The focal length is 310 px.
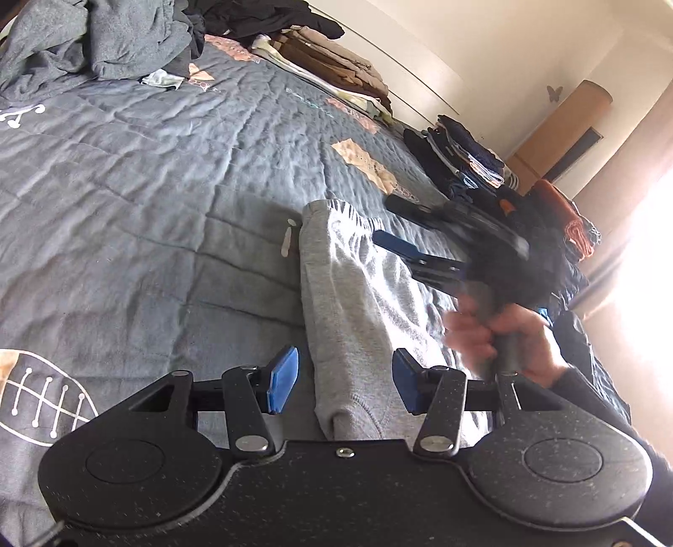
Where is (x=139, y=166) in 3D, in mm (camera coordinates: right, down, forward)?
(-219, -118, 269)

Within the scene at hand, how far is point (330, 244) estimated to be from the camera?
1.058 ft

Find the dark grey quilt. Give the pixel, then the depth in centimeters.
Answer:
(147, 201), 25.5 centimeters

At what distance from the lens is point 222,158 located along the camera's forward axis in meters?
0.377

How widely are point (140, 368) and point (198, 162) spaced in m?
0.270

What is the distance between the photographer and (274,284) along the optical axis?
0.986 feet

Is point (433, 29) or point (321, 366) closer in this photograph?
point (321, 366)

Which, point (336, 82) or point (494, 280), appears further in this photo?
point (336, 82)

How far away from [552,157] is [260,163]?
2024 millimetres

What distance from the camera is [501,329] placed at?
248 mm

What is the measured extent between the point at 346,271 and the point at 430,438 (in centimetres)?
24.8

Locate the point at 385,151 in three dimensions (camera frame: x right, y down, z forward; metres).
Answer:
(0.138, -0.423, 0.990)

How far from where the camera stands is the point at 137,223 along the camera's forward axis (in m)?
0.234

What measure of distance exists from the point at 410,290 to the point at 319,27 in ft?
3.886

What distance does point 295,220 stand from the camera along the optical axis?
393mm

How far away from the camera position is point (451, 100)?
1616 millimetres

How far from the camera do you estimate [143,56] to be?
301 millimetres

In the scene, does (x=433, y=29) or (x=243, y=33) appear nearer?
(x=243, y=33)
